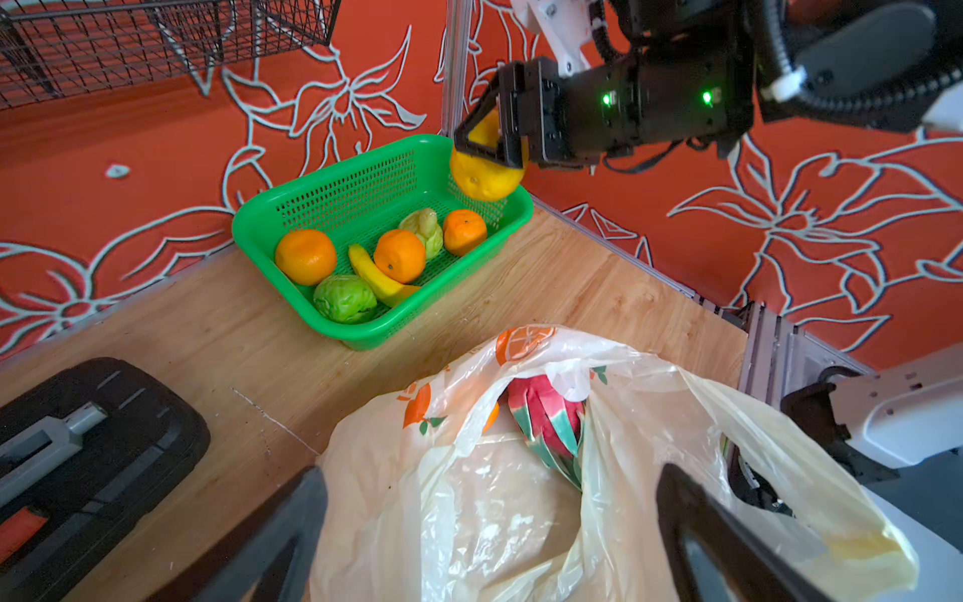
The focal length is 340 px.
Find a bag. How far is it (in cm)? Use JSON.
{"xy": [499, 548], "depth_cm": 34.3}
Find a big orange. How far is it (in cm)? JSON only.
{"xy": [466, 231], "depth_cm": 53.8}
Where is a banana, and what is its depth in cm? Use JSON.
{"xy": [392, 291], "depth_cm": 46.7}
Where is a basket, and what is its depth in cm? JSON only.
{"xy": [352, 199], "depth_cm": 55.0}
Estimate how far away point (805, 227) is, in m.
0.532
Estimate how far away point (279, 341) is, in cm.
43.5
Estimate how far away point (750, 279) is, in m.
0.621
